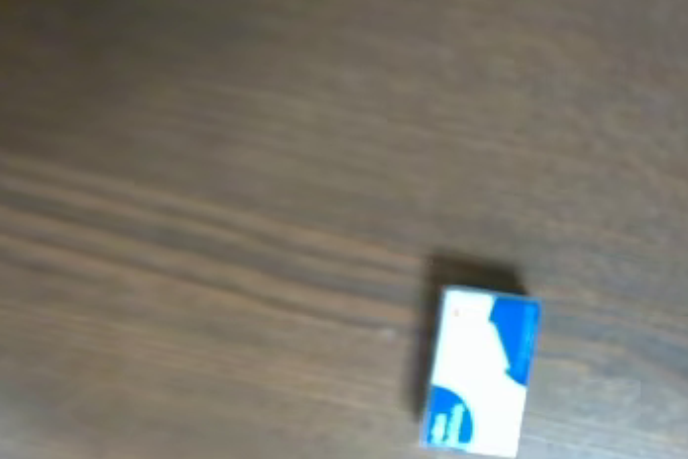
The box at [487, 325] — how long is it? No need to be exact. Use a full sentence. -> The overall length of the box at [487, 325] works out to 52 mm.
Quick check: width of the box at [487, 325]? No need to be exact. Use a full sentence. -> The width of the box at [487, 325] is 30 mm.
